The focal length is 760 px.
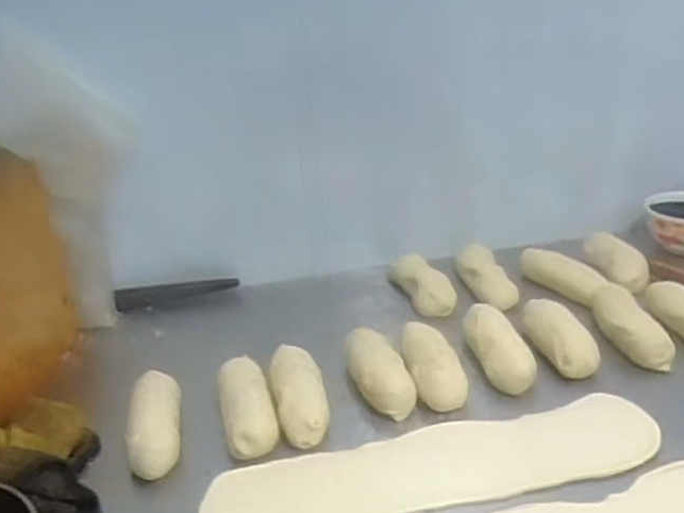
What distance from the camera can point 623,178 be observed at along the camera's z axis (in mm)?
1342

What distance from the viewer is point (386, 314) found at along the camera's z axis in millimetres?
873

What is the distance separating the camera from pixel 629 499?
57.4 cm

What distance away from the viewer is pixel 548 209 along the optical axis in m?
1.338

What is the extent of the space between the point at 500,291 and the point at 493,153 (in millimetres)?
305

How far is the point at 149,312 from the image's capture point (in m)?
0.925

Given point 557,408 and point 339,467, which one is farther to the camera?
point 557,408

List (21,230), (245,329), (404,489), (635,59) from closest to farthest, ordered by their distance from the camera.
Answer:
(404,489) → (21,230) → (245,329) → (635,59)

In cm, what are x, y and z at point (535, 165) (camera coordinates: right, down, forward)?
(30.9, -14.5, 120.8)

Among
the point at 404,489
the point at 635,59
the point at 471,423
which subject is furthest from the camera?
the point at 635,59

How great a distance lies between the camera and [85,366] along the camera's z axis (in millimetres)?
849

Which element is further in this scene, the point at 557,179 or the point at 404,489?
the point at 557,179

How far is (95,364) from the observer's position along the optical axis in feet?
2.799

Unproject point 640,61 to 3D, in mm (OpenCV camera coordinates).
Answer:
(445, -291, 1123)

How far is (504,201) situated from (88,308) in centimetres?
70.3

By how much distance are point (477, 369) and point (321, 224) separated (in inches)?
17.39

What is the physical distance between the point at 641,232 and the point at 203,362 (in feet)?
2.035

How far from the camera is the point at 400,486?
597 mm

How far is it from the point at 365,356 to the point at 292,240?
40.0 centimetres

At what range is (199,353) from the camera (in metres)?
0.874

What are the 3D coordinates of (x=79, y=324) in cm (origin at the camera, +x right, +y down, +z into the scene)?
(-29.4, 7.6, 86.0)

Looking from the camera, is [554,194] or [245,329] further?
[554,194]

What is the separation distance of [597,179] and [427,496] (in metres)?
0.882
